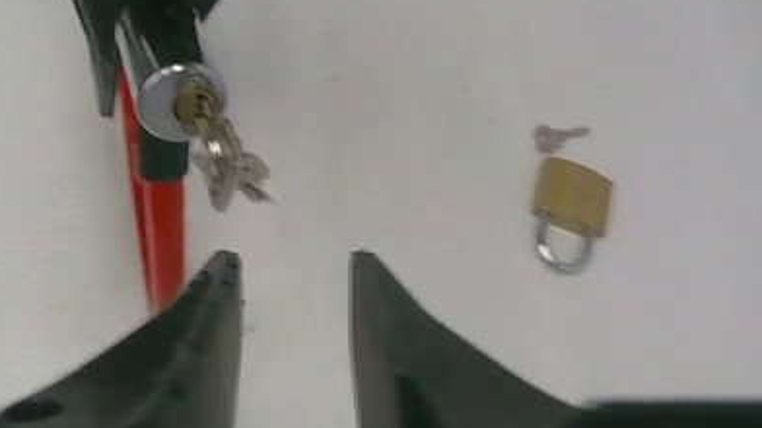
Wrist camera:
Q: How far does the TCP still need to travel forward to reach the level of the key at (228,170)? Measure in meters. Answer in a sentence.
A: For the fingertips to be even with the key at (228,170), the arm must advance 0.04 meters.
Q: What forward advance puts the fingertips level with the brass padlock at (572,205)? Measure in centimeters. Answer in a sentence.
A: The axial distance from the jaws to the brass padlock at (572,205) is 21 centimeters.
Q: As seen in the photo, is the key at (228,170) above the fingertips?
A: Yes.
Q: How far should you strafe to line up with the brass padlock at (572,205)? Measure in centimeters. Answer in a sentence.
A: I need to move sideways to line up with the brass padlock at (572,205), and the move is 17 centimeters right.
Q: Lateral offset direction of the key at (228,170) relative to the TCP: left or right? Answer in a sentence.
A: Relative to the gripper, the key at (228,170) is on the left.
